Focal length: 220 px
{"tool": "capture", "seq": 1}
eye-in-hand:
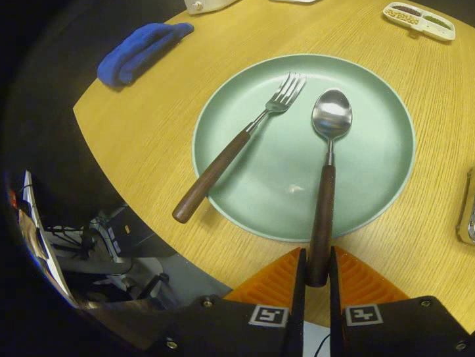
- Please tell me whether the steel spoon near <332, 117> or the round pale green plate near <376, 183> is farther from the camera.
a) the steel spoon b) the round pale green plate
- a)
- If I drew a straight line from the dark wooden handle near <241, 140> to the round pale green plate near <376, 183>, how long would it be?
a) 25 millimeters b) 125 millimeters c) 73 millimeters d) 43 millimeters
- b)
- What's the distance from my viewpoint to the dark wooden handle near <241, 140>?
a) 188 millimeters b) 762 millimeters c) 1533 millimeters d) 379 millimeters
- a)
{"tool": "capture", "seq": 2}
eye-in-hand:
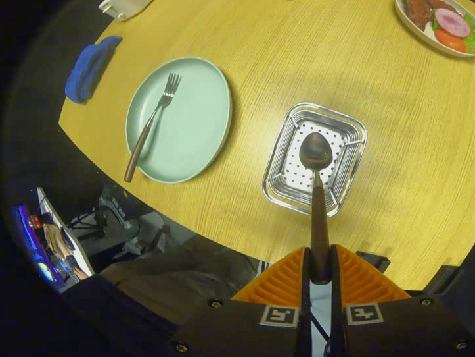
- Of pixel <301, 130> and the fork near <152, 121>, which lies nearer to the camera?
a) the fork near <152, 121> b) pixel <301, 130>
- b)
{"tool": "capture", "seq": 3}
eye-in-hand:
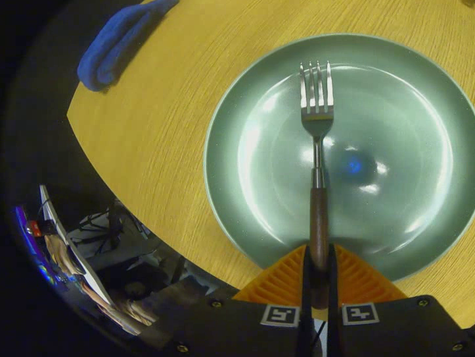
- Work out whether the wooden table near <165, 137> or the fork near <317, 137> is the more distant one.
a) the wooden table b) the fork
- a)
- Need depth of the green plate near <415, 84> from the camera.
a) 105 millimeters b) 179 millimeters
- a)
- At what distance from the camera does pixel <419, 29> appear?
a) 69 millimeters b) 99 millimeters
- b)
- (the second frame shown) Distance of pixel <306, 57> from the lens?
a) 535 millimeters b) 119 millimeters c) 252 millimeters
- c)
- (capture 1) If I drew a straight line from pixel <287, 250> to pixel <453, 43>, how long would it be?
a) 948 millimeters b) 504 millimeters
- b)
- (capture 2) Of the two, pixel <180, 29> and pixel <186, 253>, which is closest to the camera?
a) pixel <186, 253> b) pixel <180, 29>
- b)
